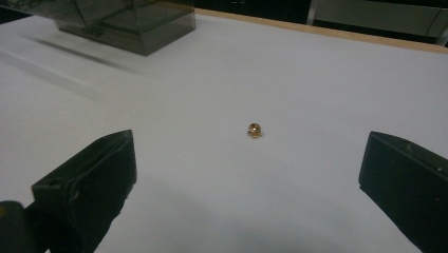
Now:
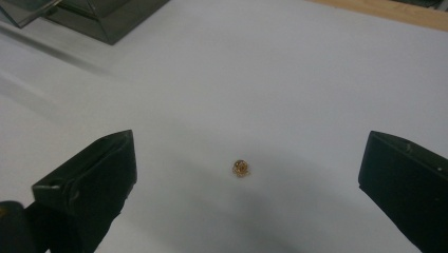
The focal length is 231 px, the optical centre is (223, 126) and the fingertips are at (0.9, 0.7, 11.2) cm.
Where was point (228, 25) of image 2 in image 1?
[241, 47]
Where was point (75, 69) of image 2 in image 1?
[115, 70]
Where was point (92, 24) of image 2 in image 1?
[132, 41]
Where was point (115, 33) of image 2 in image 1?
[150, 47]
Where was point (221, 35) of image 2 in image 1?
[235, 53]
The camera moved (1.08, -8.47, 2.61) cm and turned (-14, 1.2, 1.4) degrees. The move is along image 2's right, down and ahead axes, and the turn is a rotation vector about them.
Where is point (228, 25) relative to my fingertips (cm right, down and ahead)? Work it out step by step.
In image 1: (241, 47)
Lens distortion: small
With the camera's turn undone = (241, 47) rotated by (14, -1.2, -1.4) degrees = (235, -24)
Shift in y = -24 - 25 = -49 px
Pixels from centre = -24 - 126 = -150 px
Depth = (focal length · move down - pixels from centre · move ahead) / shift = (231 · (-8.47) - (-150) · 2.61) / (-49) = (-1956.57 - (-391.5)) / (-49) = -1565.07 / (-49) = 31.9 cm
Right of the camera = (x - centre x) · depth / focal length = (228 - 223) · 31.9 / 231 = 0.7 cm
Down from the camera = (y - centre y) · depth / focal length = (25 - 126) · 31.9 / 231 = -13.9 cm
Offset = (right, down, depth) - fingertips = (0.7, -13.9, 31.9) - (0.9, 0.7, 11.2) = (-0.2, -14.6, 20.7) cm
Between the fingers? no
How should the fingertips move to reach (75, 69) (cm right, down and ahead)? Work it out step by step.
In image 1: (115, 70)
Lens distortion: small
With the camera's turn undone = (115, 70) rotated by (14, -1.2, -1.4) degrees = (96, 7)
Shift in y = 7 - 69 = -62 px
Pixels from centre = 7 - 126 = -119 px
Depth = (focal length · move down - pixels from centre · move ahead) / shift = (231 · (-8.47) - (-119) · 2.61) / (-62) = (-1956.57 - (-310.59)) / (-62) = -1645.98 / (-62) = 26.5 cm
Right of the camera ≈ -17.2 cm
Down from the camera ≈ -6.7 cm
Offset = (right, down, depth) - fingertips = (-17.2, -6.7, 26.5) - (0.9, 0.7, 11.2) = (-18.1, -7.4, 15.3) cm
Between the fingers? no
